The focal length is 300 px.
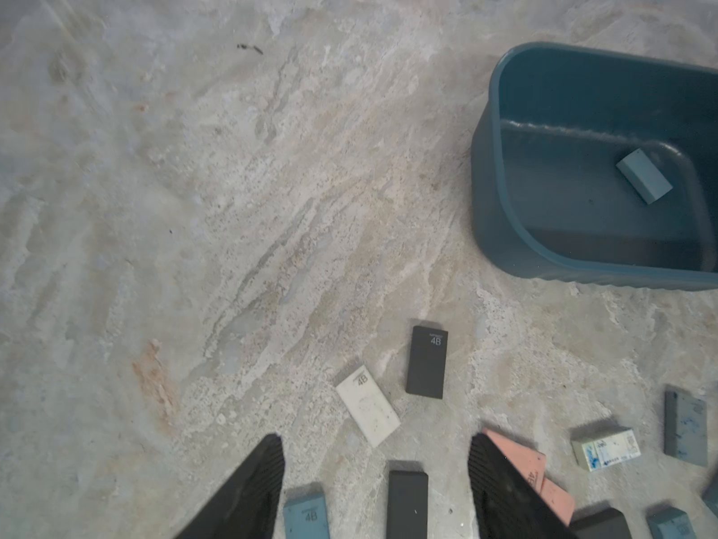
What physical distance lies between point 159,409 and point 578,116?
1.285ft

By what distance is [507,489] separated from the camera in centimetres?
6.7

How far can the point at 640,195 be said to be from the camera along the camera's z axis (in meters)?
0.258

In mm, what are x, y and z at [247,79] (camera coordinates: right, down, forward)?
(-95, -153, 270)

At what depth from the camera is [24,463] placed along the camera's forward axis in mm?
192

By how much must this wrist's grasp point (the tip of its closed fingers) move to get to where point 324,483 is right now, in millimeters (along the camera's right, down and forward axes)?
(-28, 78, 101)

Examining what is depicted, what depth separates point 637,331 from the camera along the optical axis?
0.759 feet

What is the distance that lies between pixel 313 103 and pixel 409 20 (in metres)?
0.134

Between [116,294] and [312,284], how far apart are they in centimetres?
13.2

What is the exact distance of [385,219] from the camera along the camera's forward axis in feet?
0.800

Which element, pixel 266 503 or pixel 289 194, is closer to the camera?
pixel 266 503

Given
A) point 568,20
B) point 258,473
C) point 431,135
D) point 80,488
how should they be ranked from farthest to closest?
point 568,20
point 431,135
point 80,488
point 258,473

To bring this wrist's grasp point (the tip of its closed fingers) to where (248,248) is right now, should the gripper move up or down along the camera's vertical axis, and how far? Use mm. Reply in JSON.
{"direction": "up", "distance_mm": 66}

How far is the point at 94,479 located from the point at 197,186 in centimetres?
18.9

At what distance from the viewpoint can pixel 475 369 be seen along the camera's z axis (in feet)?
0.715

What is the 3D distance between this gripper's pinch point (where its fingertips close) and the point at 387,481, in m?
0.131

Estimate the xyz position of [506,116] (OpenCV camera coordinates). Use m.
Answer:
(0.131, -0.127, 0.260)

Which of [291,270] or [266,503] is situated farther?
[291,270]

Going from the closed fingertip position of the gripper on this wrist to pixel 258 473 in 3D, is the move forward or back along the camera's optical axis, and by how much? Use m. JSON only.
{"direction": "back", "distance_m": 0.017}

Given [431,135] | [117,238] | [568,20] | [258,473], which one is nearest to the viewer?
[258,473]

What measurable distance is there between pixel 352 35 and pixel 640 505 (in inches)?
16.83

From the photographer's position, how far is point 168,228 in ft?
0.765

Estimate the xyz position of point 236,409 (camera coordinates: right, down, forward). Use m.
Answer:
(-0.080, 0.087, 0.204)

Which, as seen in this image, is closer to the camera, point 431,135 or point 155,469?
point 155,469

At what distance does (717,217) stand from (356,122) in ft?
1.076

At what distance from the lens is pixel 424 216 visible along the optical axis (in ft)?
0.808

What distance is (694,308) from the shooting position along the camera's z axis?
9.44 inches
